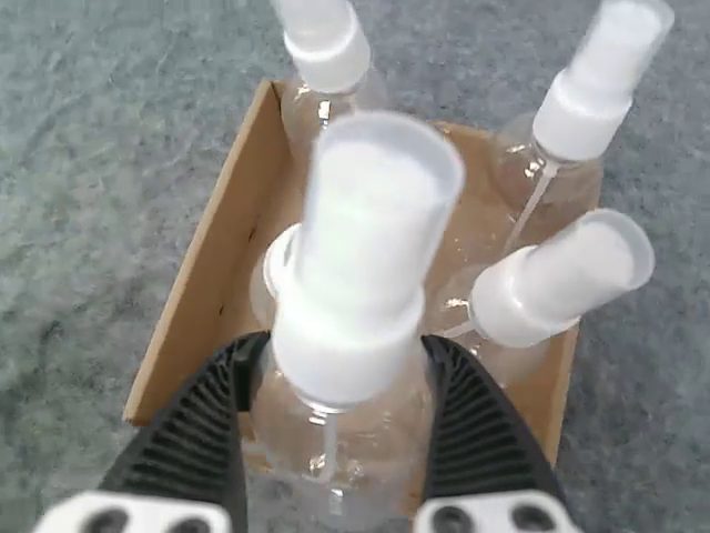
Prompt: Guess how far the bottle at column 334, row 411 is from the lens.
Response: Approx. 10.2cm

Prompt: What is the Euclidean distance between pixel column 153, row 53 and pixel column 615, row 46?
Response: Approx. 28.9cm

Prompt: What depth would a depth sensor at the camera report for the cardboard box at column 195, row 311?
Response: Approx. 21.2cm

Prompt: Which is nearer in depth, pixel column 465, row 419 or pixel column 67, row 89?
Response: Pixel column 465, row 419

